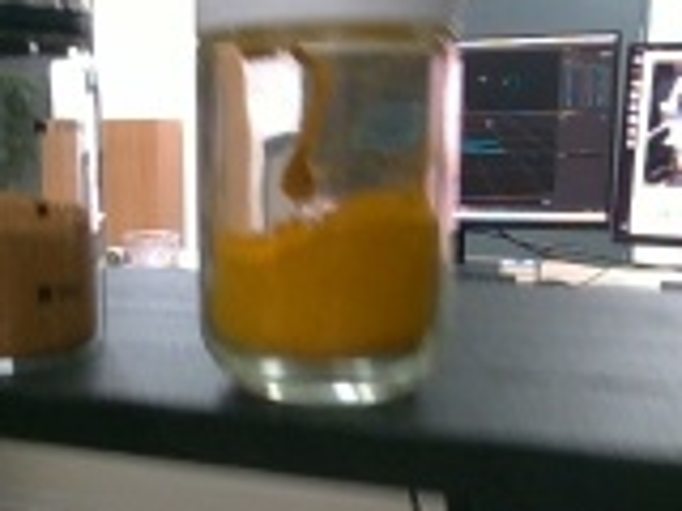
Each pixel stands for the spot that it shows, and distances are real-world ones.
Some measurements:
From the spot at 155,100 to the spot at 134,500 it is 2.82 m.
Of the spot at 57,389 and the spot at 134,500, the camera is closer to the spot at 57,389.
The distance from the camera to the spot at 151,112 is 4.19 m.
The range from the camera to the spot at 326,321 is 0.21 m.
